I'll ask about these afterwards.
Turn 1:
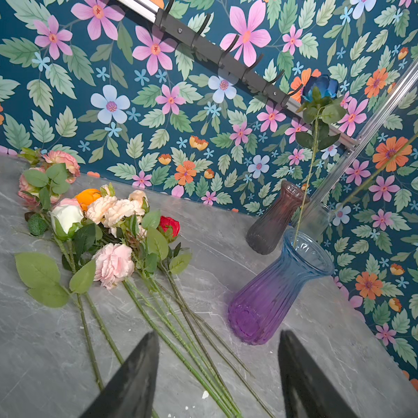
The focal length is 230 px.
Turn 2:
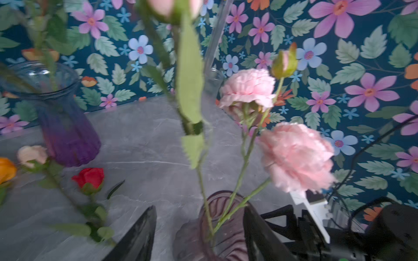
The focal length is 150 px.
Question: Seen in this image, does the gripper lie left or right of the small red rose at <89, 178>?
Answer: right

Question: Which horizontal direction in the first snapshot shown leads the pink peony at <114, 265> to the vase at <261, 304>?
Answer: right

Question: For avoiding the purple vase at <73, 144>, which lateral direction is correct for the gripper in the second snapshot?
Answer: right

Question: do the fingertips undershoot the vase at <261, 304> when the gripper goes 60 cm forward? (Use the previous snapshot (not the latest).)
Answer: nope

